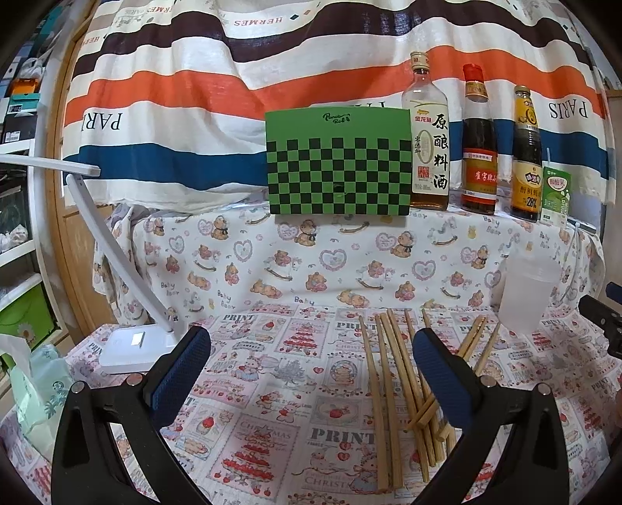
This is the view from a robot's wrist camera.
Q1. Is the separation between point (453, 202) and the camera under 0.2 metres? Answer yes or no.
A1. no

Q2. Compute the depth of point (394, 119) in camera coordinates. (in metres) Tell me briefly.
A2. That's 0.225 metres.

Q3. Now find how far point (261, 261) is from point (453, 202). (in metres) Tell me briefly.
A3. ~0.319 metres

